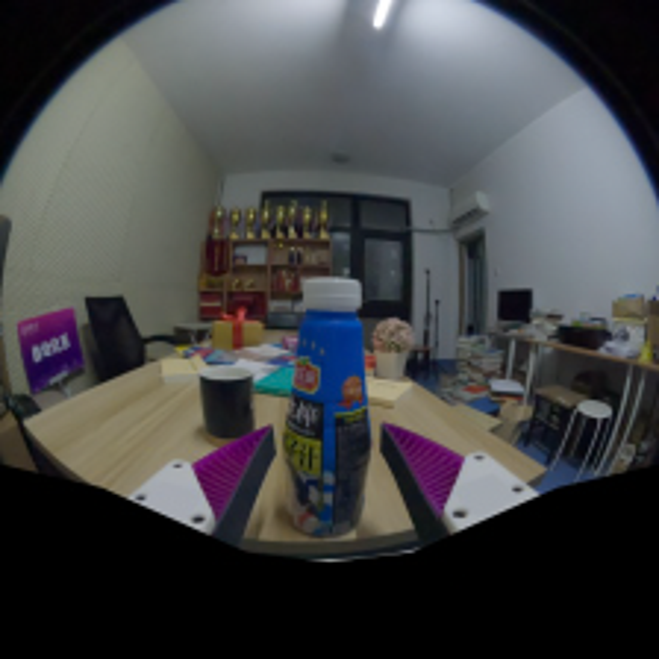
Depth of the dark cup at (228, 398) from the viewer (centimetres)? It's about 30.6 centimetres away.
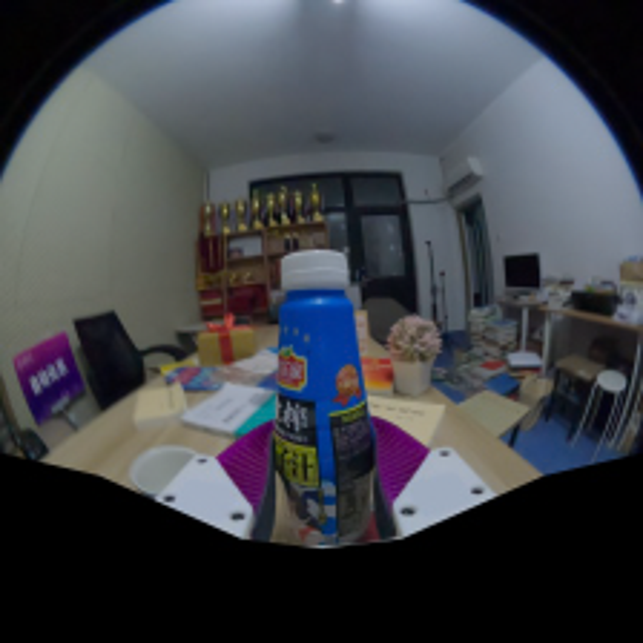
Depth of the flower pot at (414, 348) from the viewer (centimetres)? It's about 46.8 centimetres away.
